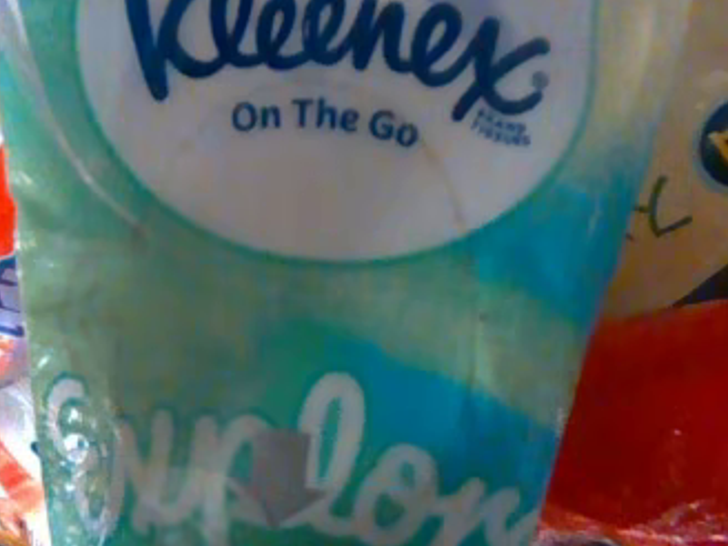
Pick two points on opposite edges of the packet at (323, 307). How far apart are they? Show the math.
Physical span: about 4.9 cm
Opposite edges: (23, 307), (595, 307)
Span in the image = 595 - 23 = 572 px
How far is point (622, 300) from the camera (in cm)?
8.7
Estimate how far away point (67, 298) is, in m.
0.062
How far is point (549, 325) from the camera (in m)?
0.058
